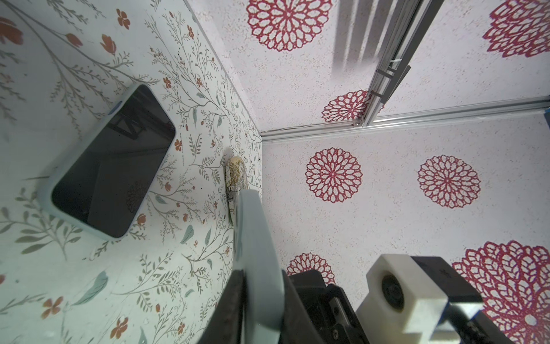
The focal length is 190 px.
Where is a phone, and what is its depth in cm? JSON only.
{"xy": [94, 190], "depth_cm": 15.4}
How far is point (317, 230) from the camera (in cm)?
71.6
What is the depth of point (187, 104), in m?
0.294
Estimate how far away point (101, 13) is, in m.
0.177
